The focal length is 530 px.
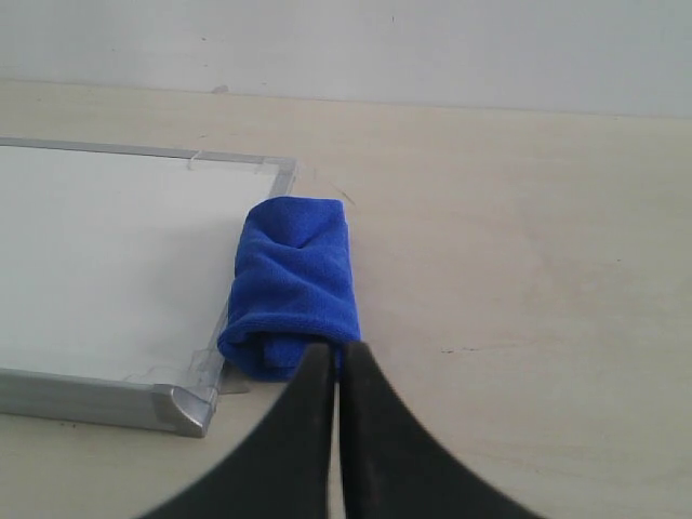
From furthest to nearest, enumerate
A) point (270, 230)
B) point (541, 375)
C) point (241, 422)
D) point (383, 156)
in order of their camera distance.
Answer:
point (383, 156), point (270, 230), point (541, 375), point (241, 422)

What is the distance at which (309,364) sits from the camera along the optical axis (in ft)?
0.337

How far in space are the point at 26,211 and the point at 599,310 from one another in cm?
46.1

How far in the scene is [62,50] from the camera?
0.668 metres

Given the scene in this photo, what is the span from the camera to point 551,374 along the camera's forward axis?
32.7 centimetres

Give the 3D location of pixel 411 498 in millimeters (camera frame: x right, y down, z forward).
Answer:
(8, 30, 62)

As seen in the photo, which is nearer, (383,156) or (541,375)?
(541,375)

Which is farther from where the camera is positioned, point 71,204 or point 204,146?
point 204,146

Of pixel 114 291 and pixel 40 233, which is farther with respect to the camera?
pixel 40 233

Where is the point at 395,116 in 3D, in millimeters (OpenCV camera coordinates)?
(60, -143, 628)

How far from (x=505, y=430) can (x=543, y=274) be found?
14.6 centimetres

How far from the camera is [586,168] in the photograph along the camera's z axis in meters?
0.534

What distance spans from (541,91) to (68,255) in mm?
524

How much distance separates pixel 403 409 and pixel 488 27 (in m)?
0.586

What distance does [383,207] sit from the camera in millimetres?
472

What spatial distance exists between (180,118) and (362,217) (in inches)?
11.18

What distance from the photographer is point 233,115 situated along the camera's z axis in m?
0.625

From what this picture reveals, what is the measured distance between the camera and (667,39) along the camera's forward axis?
0.576m

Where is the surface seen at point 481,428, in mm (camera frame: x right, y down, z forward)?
(76, 106, 296)

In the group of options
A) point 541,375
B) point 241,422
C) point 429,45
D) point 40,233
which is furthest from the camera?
point 429,45

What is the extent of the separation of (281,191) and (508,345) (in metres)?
0.244

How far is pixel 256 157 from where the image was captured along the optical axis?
0.540m

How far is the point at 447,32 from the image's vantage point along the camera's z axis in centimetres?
60.0
